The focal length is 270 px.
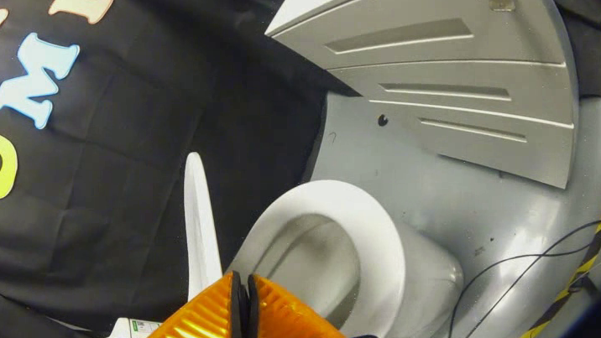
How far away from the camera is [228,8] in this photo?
0.897 metres

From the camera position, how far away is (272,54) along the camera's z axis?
43.38 inches

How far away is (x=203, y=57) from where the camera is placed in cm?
94.9

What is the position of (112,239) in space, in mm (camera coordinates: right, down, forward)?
(-659, 306, 794)

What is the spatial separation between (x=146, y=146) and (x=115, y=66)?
368 mm

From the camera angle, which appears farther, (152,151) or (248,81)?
(248,81)

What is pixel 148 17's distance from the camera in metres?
0.800

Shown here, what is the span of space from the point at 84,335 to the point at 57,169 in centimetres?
80.7

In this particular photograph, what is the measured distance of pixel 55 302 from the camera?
62.4 cm

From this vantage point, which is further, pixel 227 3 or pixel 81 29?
pixel 227 3

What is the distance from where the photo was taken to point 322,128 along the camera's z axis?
1.234 metres

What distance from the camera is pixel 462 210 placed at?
0.597 m

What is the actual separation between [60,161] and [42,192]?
15.3 cm

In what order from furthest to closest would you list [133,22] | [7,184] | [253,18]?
[253,18] > [133,22] > [7,184]

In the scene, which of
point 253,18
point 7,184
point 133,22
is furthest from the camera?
point 253,18

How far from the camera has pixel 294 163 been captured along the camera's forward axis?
122.5 centimetres

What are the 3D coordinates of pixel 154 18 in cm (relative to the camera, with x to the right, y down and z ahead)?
(-53.8, -69.0, 81.4)

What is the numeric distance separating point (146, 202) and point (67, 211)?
0.308 metres

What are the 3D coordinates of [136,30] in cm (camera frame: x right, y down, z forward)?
(-59.4, -61.3, 78.1)

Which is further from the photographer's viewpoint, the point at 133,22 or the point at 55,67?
the point at 133,22

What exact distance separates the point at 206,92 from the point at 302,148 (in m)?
0.516

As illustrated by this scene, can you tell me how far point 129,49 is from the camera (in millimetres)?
779

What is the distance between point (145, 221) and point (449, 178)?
3.257ft
